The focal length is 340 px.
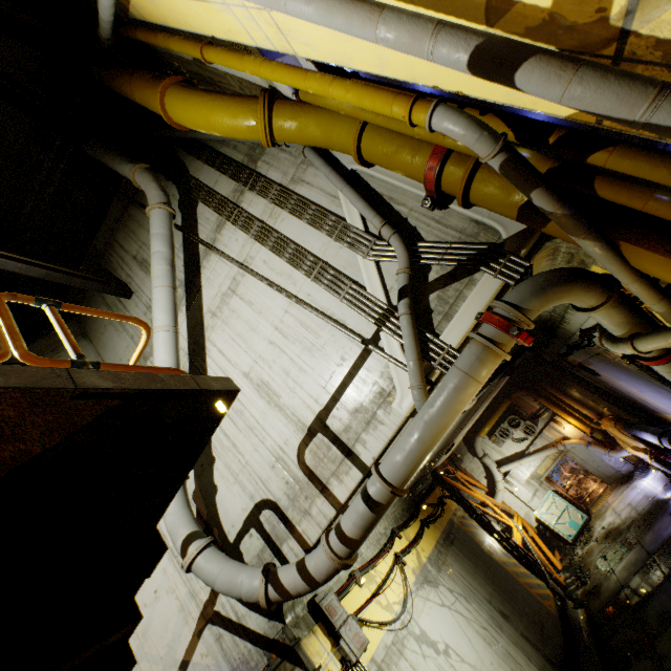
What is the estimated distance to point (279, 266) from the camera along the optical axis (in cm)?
744

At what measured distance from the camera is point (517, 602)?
11305 millimetres

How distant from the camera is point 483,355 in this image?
4648mm

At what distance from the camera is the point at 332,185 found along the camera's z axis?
7.07 meters

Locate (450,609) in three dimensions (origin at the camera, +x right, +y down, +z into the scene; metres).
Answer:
(3.11, 7.44, 9.10)

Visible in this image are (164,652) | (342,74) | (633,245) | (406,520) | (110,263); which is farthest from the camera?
(406,520)

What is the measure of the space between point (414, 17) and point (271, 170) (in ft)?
20.1

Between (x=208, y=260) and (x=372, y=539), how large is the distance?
9.09m

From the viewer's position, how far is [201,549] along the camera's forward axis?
5.96 m

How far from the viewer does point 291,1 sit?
2920mm

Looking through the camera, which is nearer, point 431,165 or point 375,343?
point 431,165

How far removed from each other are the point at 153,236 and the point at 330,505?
271 inches

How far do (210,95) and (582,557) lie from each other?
22279mm

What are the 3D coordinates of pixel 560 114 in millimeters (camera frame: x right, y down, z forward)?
(2024, -1986, 3020)

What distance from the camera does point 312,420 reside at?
645 cm

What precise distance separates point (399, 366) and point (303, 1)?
4579mm

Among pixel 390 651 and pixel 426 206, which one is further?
pixel 390 651

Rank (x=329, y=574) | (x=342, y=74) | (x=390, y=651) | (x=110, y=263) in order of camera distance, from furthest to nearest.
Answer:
(x=110, y=263)
(x=390, y=651)
(x=329, y=574)
(x=342, y=74)

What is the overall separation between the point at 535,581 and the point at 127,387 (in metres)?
17.2

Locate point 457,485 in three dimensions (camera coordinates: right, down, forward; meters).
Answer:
(6.59, 8.12, 18.11)

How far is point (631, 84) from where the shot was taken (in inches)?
79.3

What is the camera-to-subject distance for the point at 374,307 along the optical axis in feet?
19.8

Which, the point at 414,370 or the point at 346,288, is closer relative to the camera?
the point at 414,370
